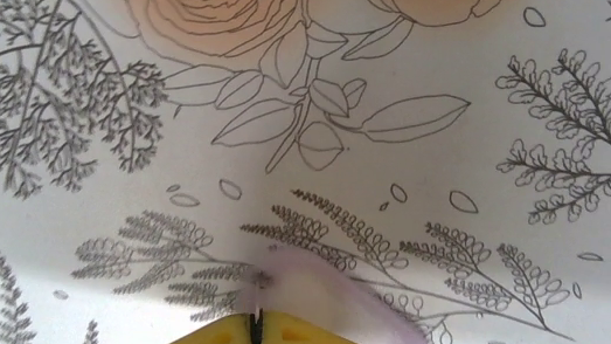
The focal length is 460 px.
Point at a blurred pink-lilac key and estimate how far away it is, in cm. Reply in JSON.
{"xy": [339, 294], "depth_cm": 10.1}
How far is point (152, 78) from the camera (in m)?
0.091
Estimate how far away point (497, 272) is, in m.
0.096
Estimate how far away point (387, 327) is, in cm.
10.1
